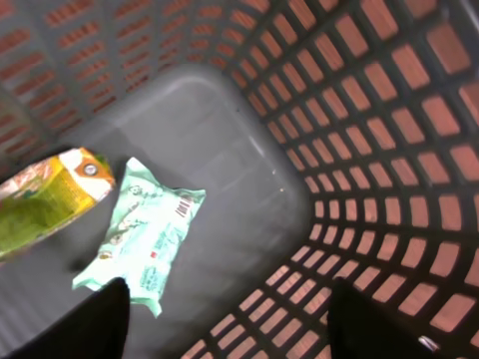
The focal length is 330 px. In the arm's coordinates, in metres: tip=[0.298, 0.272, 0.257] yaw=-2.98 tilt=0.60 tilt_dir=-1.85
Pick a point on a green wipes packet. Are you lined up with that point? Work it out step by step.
Green wipes packet: pixel (156, 209)
Where the gripper would land if lowered straight down: (157, 234)
Offset right in the image ≈ -0.001 m
Offset up in the image ≈ 0.023 m
Image right, in the arm's axes = (cos(yaw), sin(yaw)) = (cos(-2.98), sin(-2.98)) = (-0.987, -0.161)
Image up, in the arm's axes = (-sin(yaw), cos(yaw)) = (0.161, -0.987)
Move = offset right · image right + offset up · image up = -0.001 · (-0.987, -0.161) + 0.023 · (0.161, -0.987) = (0.005, -0.023) m
Target = tip + move = (0.298, 0.272) + (0.005, -0.023) = (0.303, 0.249) m
Distance to move = √(0.005² + (-0.023)²) = 0.024 m
Lined up (within 0.02 m)? 0.024 ≥ 0.02, so no
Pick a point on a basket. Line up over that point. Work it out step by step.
Basket: pixel (342, 111)
Where the gripper would land if lowered straight down: (157, 234)
Offset right in the image ≈ 0.130 m
Offset up in the image ≈ 0.100 m
Image right, in the arm's axes = (cos(yaw), sin(yaw)) = (cos(-2.98), sin(-2.98)) = (-0.987, -0.161)
Image up, in the arm's axes = (-sin(yaw), cos(yaw)) = (0.161, -0.987)
Move = offset right · image right + offset up · image up = 0.130 · (-0.987, -0.161) + 0.100 · (0.161, -0.987) = (-0.112, -0.120) m
Target = tip + move = (0.298, 0.272) + (-0.112, -0.120) = (0.186, 0.152) m
Distance to move = √((-0.112)² + (-0.120)²) = 0.164 m
Lined up before moving (within 0.02 m)? 0.164 ≥ 0.02, so no
